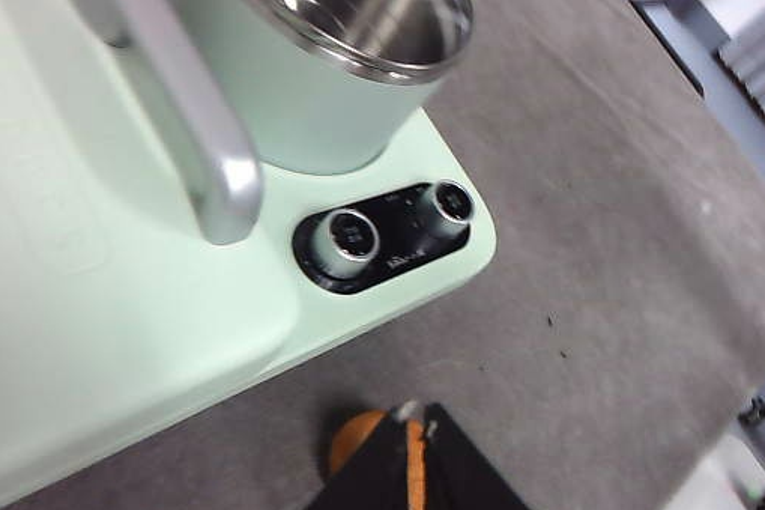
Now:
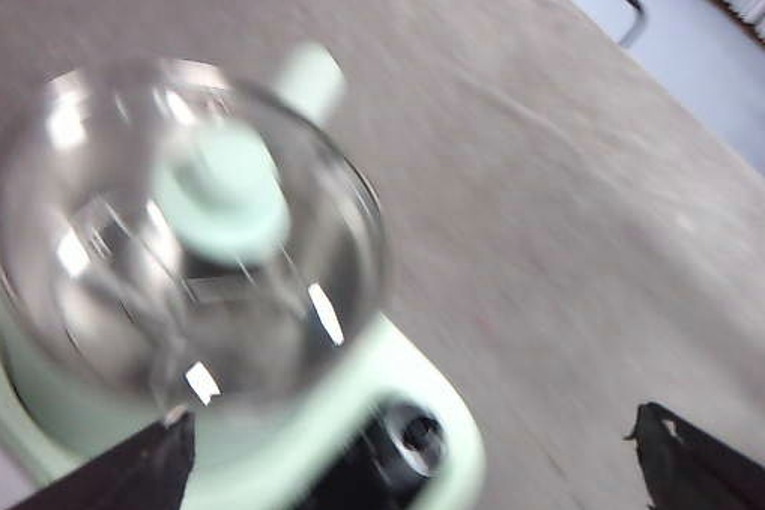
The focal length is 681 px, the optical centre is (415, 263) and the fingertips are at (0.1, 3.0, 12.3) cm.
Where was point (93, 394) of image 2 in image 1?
out of view
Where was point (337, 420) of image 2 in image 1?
[386, 182]
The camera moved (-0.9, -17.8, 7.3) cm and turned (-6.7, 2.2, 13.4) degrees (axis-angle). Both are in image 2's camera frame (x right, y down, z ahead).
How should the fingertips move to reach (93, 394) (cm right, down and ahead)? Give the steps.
Same point in image 1: out of view, so can't triangulate
Estimated depth ≈ 23.0 cm
Right of the camera = (x - centre x) × depth / focal length = (93 - 415) × 23.0 / 681 = -10.9 cm
Down from the camera = (y - centre y) × depth / focal length = (394 - 263) × 23.0 / 681 = 4.4 cm
From the fingertips = (right, down, depth) - fingertips = (-10.9, 4.4, 23.0) - (0.1, 3.0, 12.3) = (-11.0, 1.4, 10.7) cm
Is that point where the fingertips would close? no
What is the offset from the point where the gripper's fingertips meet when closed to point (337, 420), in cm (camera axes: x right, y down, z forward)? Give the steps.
Same point in image 1: (386, 182)
Lens distortion: small
Corrected for the turn = (386, 182) rotated by (6.7, -2.2, -13.4) degrees = (331, 112)
Shift in y = 112 - 420 = -308 px
Pixels from centre = 112 - 263 = -151 px
Depth = (focal length × move down - pixels from centre × move ahead) / shift = (681 × (-17.8) - (-151) × 7.3) / (-308) = (-12121.8 - (-1102.3)) / (-308) = -11019.5 / (-308) = 35.8 cm
Right of the camera = (x - centre x) × depth / focal length = (337 - 415) × 35.8 / 681 = -4.1 cm
Down from the camera = (y - centre y) × depth / focal length = (420 - 263) × 35.8 / 681 = 8.3 cm
From the fingertips = (right, down, depth) - fingertips = (-4.1, 8.3, 35.8) - (0.1, 3.0, 12.3) = (-4.2, 5.3, 23.5) cm
Is that point where the fingertips would close? no
